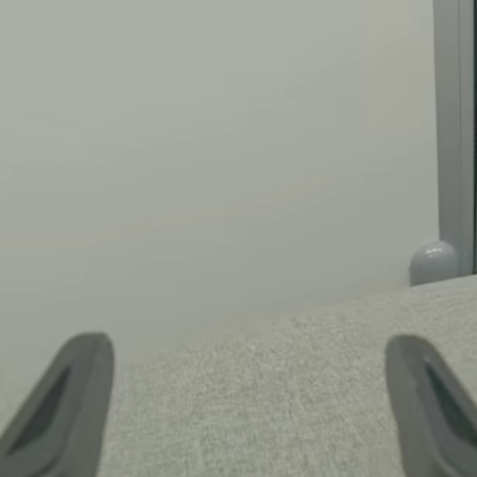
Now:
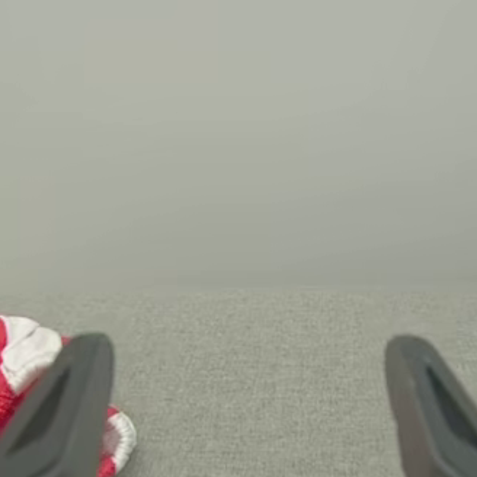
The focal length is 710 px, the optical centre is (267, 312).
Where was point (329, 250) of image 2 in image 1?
[84, 297]
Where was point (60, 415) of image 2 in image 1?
on the gripper
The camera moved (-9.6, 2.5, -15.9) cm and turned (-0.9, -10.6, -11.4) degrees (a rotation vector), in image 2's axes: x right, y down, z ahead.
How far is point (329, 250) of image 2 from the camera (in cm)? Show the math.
In image 1: (84, 297)
Lens distortion: small
Without the rotation = (84, 297) rotated by (0.9, 10.6, 11.4) degrees = (226, 264)
Shift in x = 226 - 329 = -103 px
Pixels from centre = 226 - 267 = -41 px
Depth = (focal length × move right - pixels from centre × move ahead) / shift = (710 × (-9.6) - (-41) × (-15.9)) / (-103) = (-6816 - 651.9) / (-103) = -7467.9 / (-103) = 72.5 cm
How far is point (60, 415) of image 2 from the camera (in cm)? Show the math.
In image 1: it moves with the camera, so can't triangulate
Depth by eye ≈ 8.5 cm
